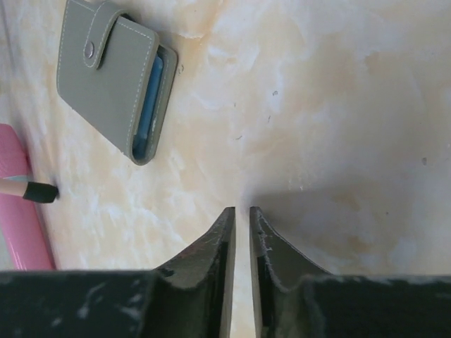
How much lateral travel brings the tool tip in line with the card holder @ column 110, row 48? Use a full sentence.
The arm's lateral step to align the jaws with the card holder is 7.9 cm to the left.
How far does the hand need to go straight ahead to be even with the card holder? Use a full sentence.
Along where the gripper points, the separation between its tips and the card holder is 9.0 cm.
